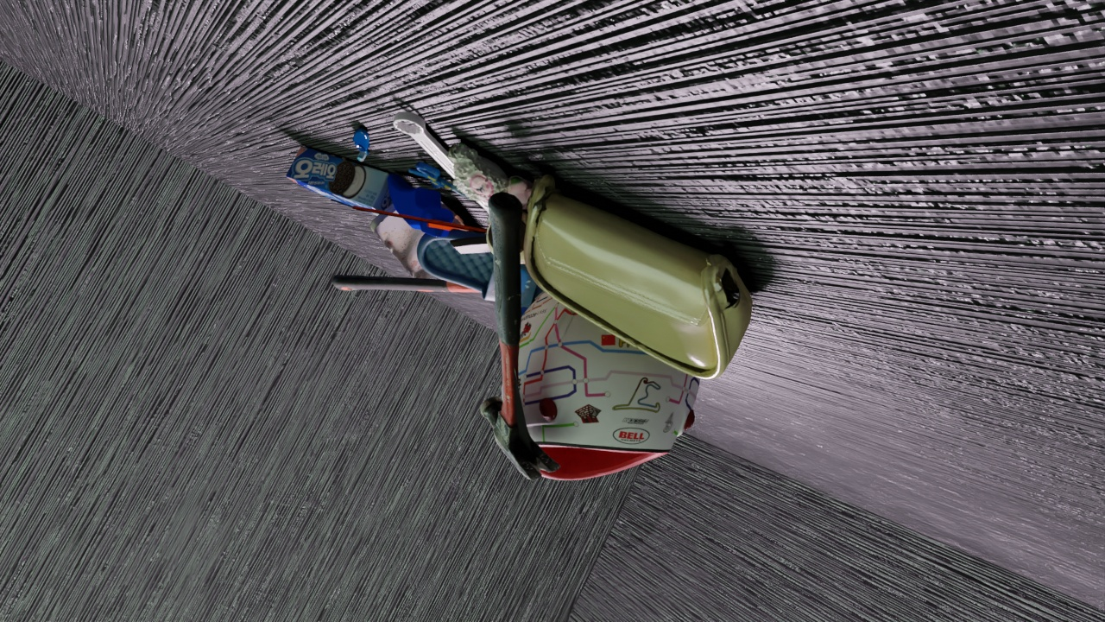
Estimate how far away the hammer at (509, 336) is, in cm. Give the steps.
Edges: (491, 196), (530, 479)
Real span across the view ~ 28.8 cm
Span in pixels = sqrt((530 - 491)**2 + (479 - 196)**2) = 286 px
Focal length ~ 790 px
Depth = focal length * real span / span in pixels = 790 * 28.8 / 286 = 79.6 cm
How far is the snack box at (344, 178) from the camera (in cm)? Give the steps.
Edges: (289, 167), (390, 201)
Real span across the view ~ 15.7 cm
Span in pixels = sqrt((390 - 289)**2 + (201 - 167)**2) = 107 px
Depth = focal length * real span / span in pixels = 790 * 15.7 / 107 = 115.9 cm
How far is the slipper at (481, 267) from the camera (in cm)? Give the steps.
Edges: (417, 247), (538, 293)
Real span across the view ~ 17.2 cm
Span in pixels = sqrt((538 - 417)**2 + (293 - 247)**2) = 129 px
Depth = focal length * real span / span in pixels = 790 * 17.2 / 129 = 105.3 cm
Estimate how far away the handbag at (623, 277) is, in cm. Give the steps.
Edges: (525, 231), (745, 331)
Real span across the view ~ 23.3 cm
Span in pixels = sqrt((745 - 525)**2 + (331 - 231)**2) = 242 px
Depth = focal length * real span / span in pixels = 790 * 23.3 / 242 = 76.1 cm
